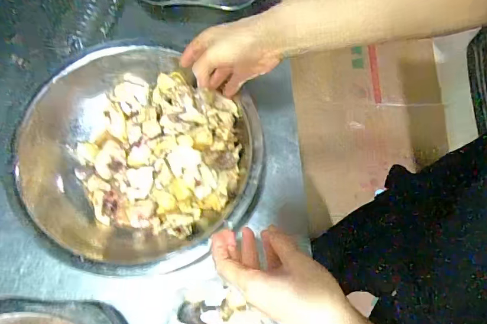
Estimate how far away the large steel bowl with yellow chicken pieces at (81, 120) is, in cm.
53.4
